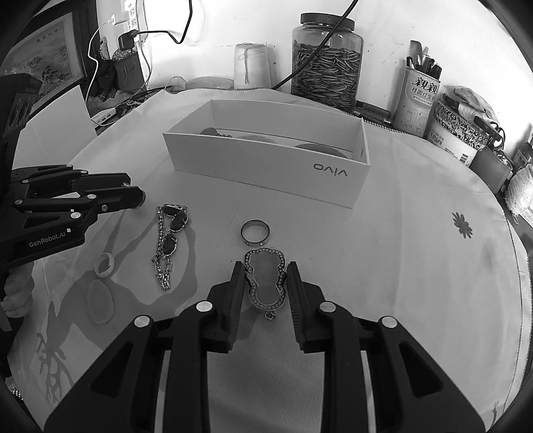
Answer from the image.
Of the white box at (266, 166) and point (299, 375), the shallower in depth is point (299, 375).
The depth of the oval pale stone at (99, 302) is 108 millimetres.
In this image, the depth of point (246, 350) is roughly 98 millimetres.
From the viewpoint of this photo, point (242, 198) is 173 millimetres away.
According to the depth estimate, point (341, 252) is 137 millimetres from the camera.
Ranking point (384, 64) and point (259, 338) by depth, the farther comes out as point (384, 64).
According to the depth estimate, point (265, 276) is 122 millimetres from the camera.
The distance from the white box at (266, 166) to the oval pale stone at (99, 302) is 173 millimetres.
